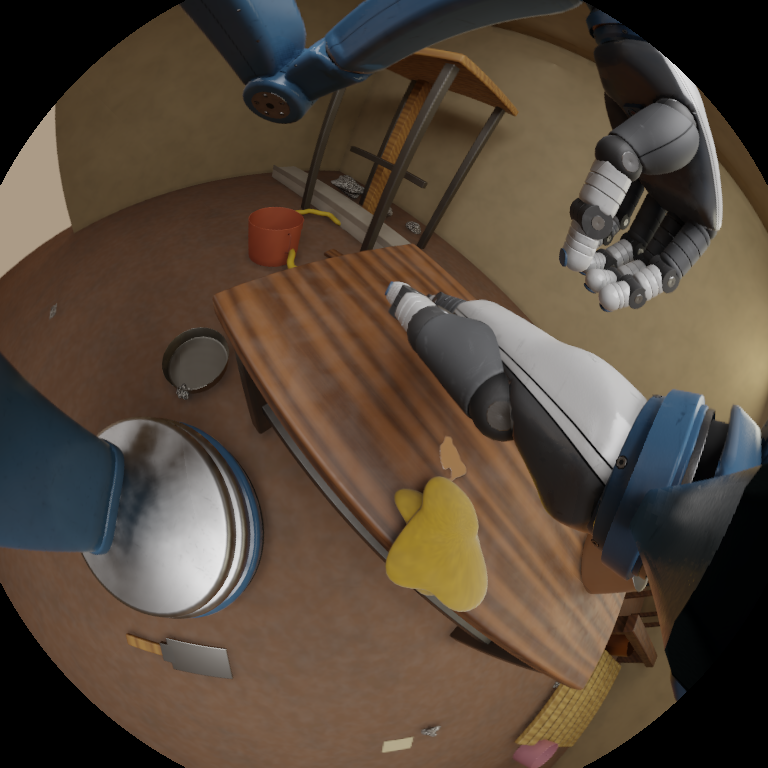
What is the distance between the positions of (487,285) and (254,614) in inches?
102.44

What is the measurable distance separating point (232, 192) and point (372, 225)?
1514mm

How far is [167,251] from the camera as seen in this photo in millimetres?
1076

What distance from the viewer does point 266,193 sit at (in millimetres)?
1738

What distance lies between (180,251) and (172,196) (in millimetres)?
1153

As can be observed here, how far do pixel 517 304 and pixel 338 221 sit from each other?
170.1cm

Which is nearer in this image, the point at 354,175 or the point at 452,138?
the point at 452,138

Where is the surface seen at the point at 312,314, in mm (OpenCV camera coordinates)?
(-123, -120, 426)

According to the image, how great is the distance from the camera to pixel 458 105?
51.52 inches

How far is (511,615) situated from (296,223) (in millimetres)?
1830

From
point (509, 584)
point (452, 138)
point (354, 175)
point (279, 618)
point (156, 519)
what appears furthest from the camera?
point (354, 175)

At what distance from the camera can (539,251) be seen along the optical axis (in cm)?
170.8

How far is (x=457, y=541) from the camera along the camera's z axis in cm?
28.7

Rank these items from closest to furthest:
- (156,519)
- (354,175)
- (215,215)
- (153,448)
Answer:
1. (156,519)
2. (153,448)
3. (215,215)
4. (354,175)

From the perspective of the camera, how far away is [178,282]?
1012mm

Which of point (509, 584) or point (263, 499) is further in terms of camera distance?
point (263, 499)

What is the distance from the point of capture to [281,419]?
344mm

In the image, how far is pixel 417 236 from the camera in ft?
6.863

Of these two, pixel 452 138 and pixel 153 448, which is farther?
pixel 452 138

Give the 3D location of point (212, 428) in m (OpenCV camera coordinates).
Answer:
(-0.620, 0.161, 0.791)

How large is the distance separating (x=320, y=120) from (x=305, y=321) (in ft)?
10.426

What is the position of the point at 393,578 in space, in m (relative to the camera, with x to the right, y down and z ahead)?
(0.011, 0.228, 0.246)

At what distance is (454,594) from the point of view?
24.6 cm
